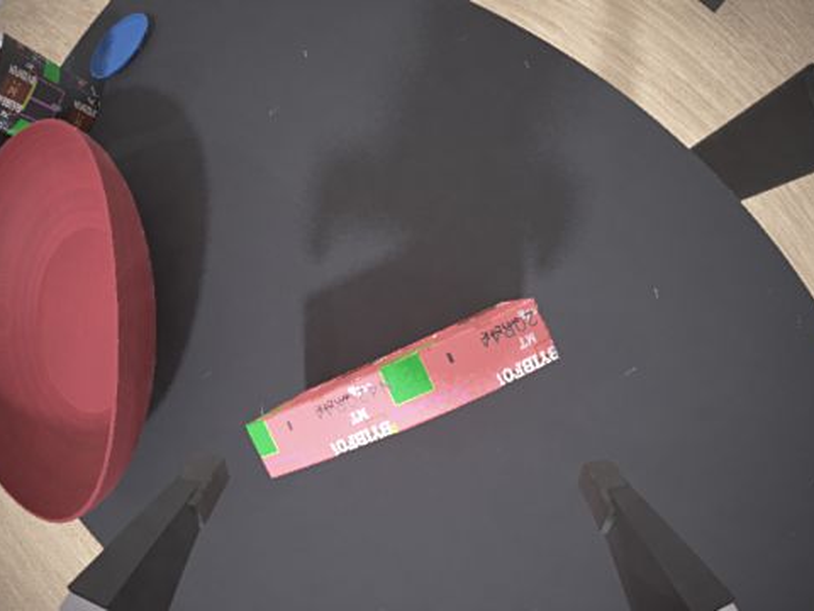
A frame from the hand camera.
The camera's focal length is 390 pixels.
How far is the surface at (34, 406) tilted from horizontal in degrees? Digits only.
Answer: 37
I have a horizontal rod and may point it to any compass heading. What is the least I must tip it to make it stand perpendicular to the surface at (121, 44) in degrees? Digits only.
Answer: 90
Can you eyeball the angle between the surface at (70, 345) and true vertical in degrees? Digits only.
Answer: 90
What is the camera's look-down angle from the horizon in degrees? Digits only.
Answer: 85
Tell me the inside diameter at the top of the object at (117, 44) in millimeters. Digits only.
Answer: 66
